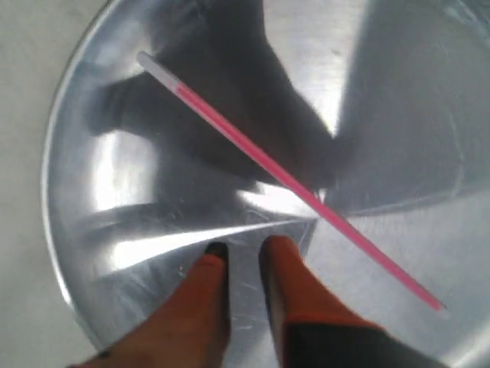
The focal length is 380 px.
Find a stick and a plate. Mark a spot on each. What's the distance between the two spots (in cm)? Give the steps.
Stick: at (283, 173), depth ~ 18.0 cm
Plate: at (85, 185), depth ~ 18.5 cm
Gap in the image plane ~ 9.6 cm
Depth gap = 18.5 - 18.0 = 0.5 cm
Distance = sqrt(gap in the image plane**2 + depth gap**2) = sqrt(9.6**2 + 0.5**2) = 9.6 cm
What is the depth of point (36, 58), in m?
0.173
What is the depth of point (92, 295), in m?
0.195
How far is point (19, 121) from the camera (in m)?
0.182
